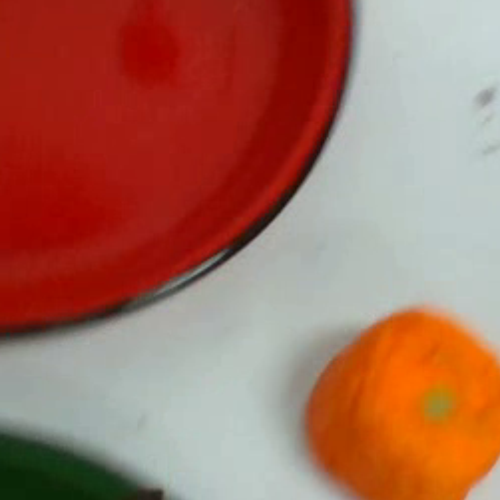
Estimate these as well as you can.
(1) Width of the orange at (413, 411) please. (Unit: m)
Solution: About 0.053 m.
